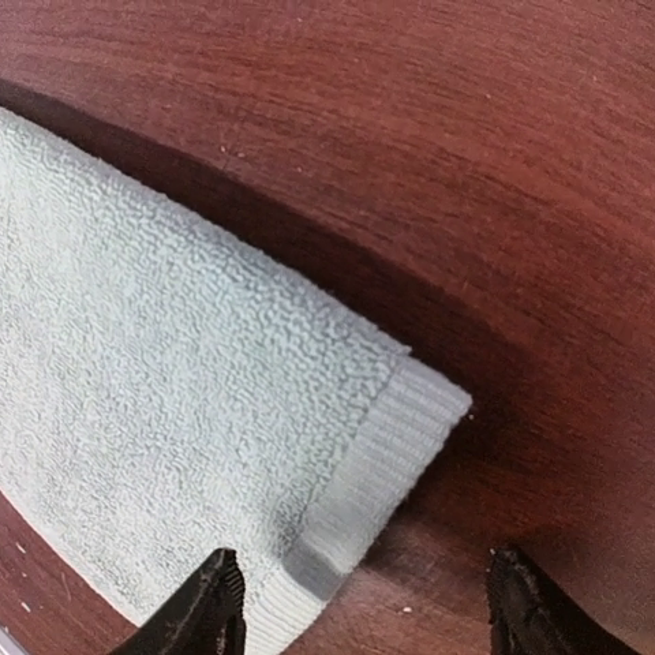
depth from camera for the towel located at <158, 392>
0.103 m
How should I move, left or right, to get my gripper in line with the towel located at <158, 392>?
Left
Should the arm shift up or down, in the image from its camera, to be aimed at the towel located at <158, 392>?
Up
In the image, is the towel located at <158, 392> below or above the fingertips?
Above
